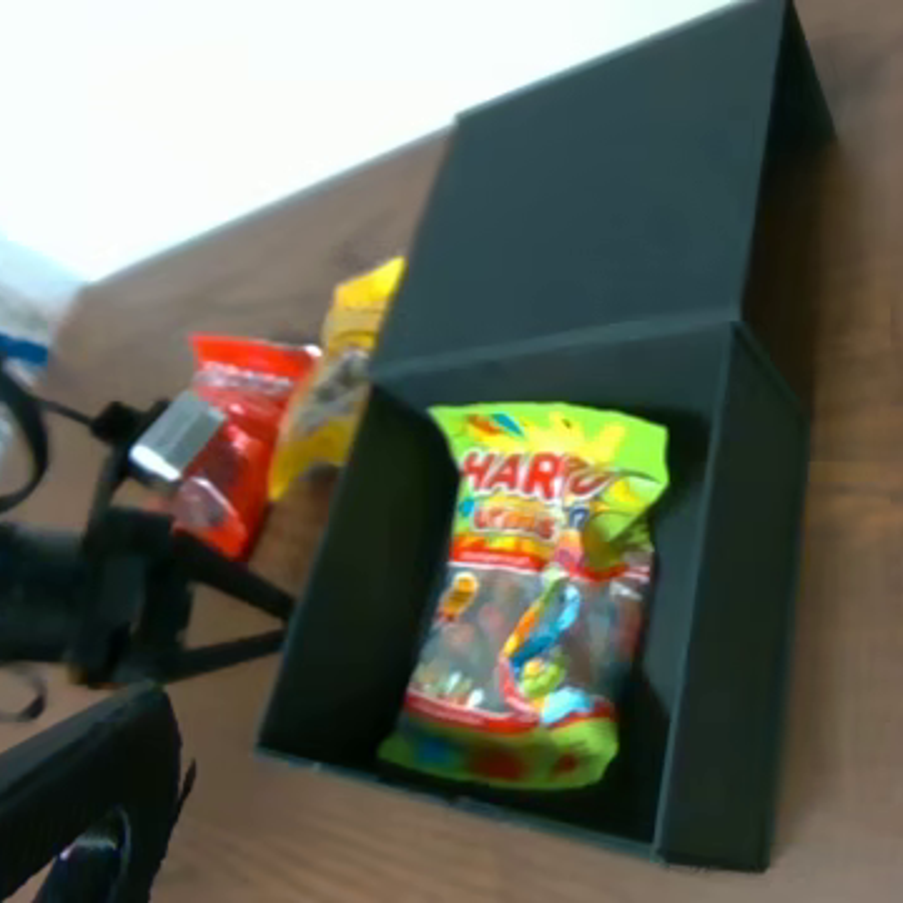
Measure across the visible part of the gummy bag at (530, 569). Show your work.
Physical size ≈ 16.4 cm
Opposite edges: (497, 783), (556, 404)
Size in pixels = √((556 - 497)² + (783 - 404)²) = 384 px
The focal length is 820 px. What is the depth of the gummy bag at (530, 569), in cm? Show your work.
Distance = focal length · physical size / size in pixels = 820 · 16.4 / 384 = 35.0 cm
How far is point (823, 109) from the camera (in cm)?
40.5
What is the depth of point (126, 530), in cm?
32.7
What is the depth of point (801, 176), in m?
0.411
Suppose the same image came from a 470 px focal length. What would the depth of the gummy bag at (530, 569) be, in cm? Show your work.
Distance = focal length · physical size / size in pixels = 470 · 16.4 / 384 = 20.1 cm
